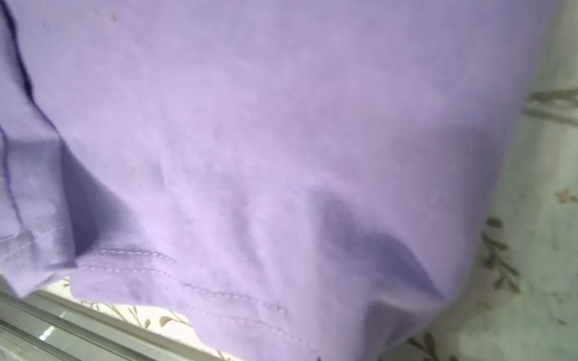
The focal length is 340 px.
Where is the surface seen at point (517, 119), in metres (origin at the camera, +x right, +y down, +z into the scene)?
(0.043, -0.011, 0.059)

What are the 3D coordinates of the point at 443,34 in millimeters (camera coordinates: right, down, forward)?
(28, -25, 57)

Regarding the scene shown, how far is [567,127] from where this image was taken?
0.055m

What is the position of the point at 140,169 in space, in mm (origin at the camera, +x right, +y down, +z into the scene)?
(-41, -3, 106)

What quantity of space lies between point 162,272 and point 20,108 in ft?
0.208

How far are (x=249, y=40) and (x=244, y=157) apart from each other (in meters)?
0.024

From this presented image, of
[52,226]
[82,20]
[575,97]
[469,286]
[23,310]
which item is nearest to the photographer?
[575,97]

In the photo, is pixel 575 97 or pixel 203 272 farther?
pixel 203 272

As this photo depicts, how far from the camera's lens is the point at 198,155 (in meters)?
0.089

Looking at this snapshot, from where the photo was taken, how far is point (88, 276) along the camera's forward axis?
142mm

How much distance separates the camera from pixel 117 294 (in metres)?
0.145

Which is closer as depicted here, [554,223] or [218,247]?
[554,223]

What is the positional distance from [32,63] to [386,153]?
0.356 ft

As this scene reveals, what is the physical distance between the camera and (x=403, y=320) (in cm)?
8.3

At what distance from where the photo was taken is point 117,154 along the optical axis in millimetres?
109

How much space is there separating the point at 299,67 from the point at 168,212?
61 mm

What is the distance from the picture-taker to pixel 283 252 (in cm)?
9.2

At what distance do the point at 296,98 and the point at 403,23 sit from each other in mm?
25

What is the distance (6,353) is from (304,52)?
13.36 inches

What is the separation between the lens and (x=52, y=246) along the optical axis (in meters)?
0.120

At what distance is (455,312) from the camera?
81 mm

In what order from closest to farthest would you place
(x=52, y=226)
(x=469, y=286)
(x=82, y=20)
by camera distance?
(x=469, y=286) < (x=82, y=20) < (x=52, y=226)

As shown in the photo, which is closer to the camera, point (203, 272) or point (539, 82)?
point (539, 82)
